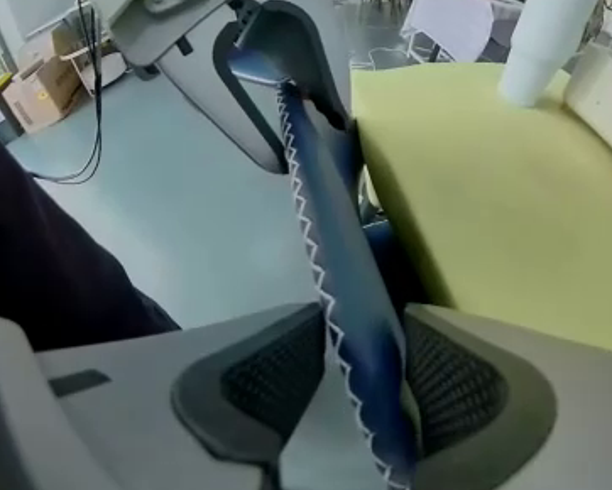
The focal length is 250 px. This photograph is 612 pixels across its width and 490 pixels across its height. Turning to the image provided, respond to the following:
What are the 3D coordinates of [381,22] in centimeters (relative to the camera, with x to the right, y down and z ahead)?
(79.1, -264.3, 221.8)

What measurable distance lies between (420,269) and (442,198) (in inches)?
2.97

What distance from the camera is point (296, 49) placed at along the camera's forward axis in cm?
14.1

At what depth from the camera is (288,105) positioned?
16.1cm

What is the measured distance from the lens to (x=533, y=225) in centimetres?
19.9

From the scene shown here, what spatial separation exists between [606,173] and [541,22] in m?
0.25

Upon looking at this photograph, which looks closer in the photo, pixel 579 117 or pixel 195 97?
pixel 195 97

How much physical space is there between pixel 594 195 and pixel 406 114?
28.7 centimetres

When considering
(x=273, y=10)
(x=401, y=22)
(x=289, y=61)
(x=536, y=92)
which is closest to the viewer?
(x=273, y=10)

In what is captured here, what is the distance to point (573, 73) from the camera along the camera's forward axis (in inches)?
8.22

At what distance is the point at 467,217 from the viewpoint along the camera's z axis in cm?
21.3

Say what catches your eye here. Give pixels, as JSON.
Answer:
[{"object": "backrest", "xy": [330, 249]}]

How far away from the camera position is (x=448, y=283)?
190 millimetres

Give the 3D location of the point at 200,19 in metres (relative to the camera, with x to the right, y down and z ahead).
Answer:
(-0.067, -0.117, 0.106)

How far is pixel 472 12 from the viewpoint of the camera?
2.393 ft

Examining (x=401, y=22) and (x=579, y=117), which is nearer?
(x=579, y=117)

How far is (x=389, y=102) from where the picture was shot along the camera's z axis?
305 mm

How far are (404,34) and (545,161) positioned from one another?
6.040 ft
